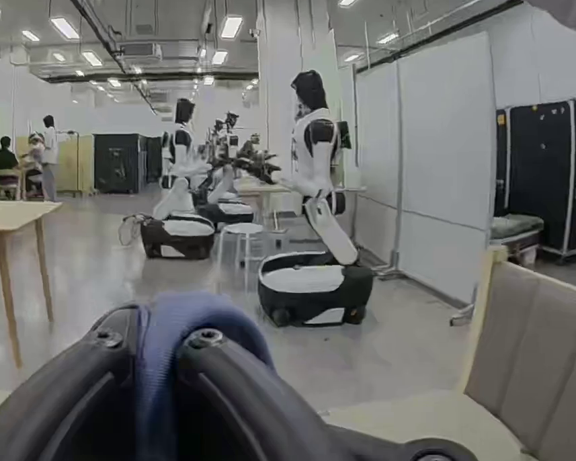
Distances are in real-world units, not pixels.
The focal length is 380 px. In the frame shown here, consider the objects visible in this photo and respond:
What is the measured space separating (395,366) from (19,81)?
7950 mm

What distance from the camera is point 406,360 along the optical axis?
200.8 centimetres

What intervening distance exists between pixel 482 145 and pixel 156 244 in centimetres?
282.2

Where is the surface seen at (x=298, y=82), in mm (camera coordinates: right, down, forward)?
(95, -902, 2281)

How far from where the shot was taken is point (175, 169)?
340.2 cm

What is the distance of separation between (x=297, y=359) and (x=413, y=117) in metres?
2.011

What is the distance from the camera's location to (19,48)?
6.028 m

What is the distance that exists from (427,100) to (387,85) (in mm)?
569

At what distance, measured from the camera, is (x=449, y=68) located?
2.431 m

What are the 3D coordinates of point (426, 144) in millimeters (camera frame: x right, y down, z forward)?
(1080, -589, 2808)

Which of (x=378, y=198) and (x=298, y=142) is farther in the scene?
(x=378, y=198)

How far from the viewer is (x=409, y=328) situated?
2.381 meters

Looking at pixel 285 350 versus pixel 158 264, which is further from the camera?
pixel 158 264

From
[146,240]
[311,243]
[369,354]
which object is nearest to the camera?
[369,354]

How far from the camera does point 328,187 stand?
7.236ft

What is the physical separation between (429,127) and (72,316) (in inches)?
111.90

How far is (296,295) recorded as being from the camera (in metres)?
2.274

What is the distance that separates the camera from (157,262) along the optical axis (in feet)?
11.497

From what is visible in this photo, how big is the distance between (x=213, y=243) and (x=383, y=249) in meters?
1.706

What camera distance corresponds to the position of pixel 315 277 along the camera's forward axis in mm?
2328

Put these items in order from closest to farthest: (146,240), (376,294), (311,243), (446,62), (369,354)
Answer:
(369,354) < (446,62) < (376,294) < (146,240) < (311,243)

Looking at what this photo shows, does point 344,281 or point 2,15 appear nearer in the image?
point 344,281

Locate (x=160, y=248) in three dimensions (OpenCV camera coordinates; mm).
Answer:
(-1192, 188, 3485)
